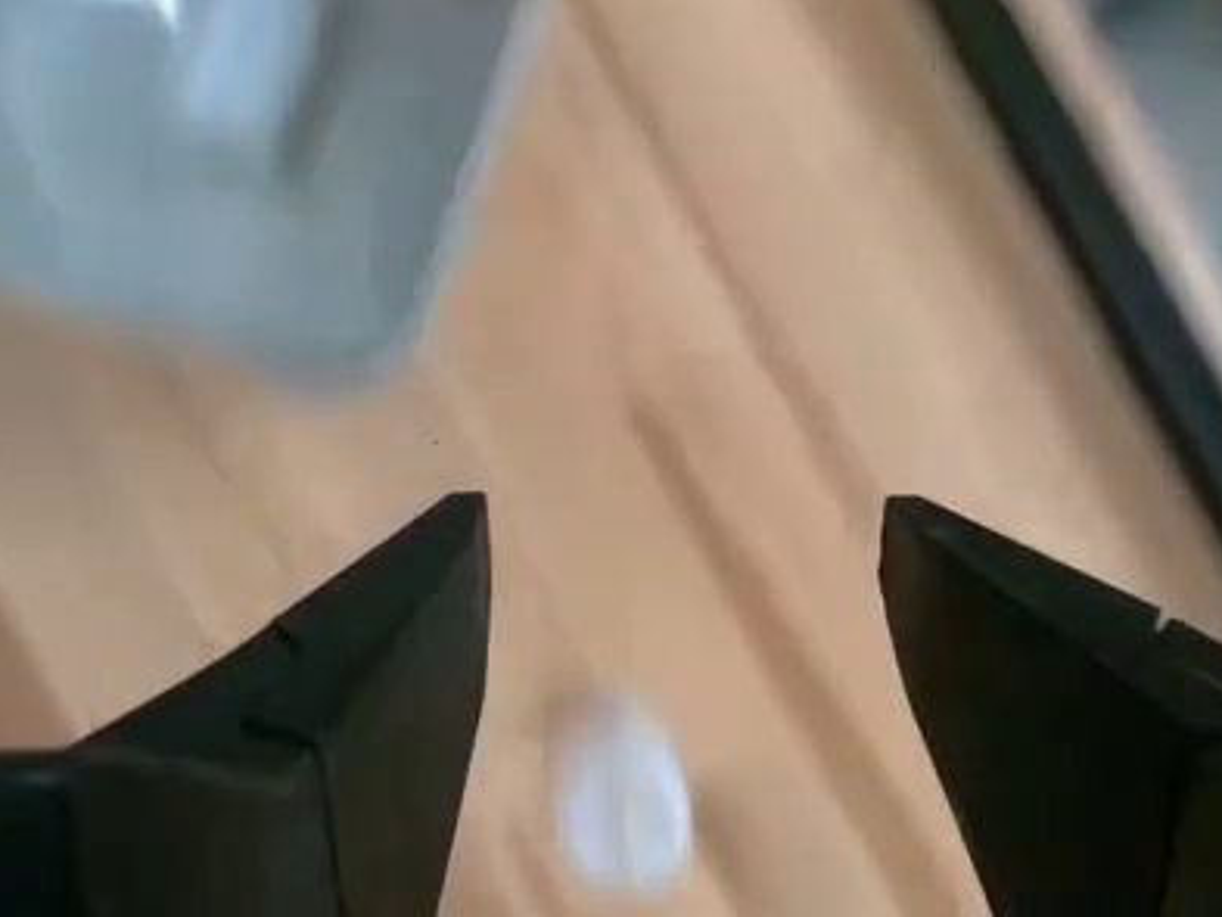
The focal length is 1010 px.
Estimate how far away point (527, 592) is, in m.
0.295
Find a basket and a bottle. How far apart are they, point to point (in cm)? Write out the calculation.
Basket: at (60, 79), depth ≈ 28.7 cm
Bottle: at (620, 794), depth ≈ 29.9 cm
Gap across the image ≈ 26.4 cm
Depth gap = 29.9 − 28.7 = 1.2 cm
Straight-line distance = √(gap across the image² + depth gap²) = √(26.4² + 1.2²) = 26.4 cm
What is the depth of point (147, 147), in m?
0.288
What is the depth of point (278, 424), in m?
0.290
